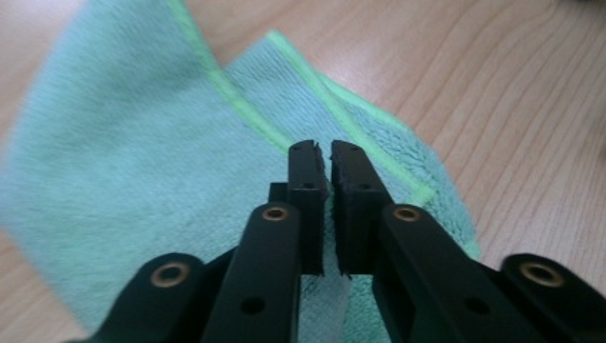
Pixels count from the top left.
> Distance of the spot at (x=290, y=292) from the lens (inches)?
2.1 inches.
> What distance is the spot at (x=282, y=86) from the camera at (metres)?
0.149 metres.
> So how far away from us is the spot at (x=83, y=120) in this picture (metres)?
0.129 metres.
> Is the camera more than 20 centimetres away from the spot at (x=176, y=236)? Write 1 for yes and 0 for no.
0
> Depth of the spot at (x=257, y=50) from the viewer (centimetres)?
15.8 centimetres.
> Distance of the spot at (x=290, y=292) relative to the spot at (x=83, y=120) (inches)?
4.9 inches.
